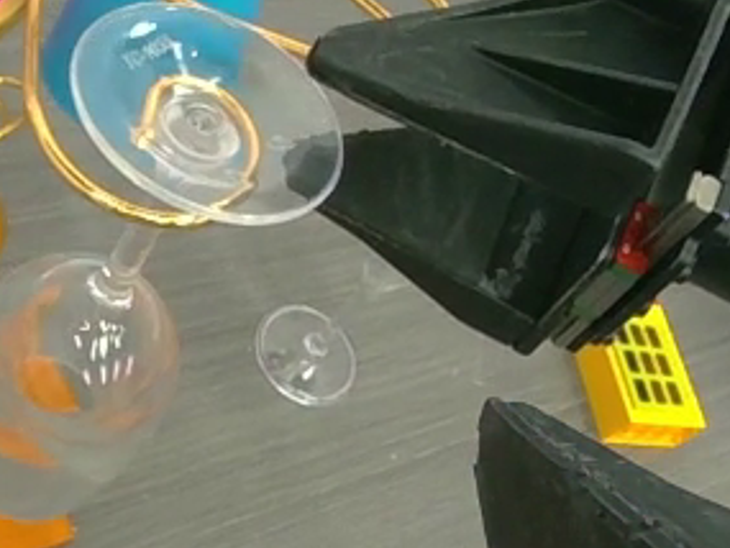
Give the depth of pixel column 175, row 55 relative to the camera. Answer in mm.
The camera is 260mm from pixel column 175, row 55.
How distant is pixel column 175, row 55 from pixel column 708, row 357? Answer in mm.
They're about 700mm apart.
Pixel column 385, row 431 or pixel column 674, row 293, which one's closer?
It's pixel column 385, row 431.
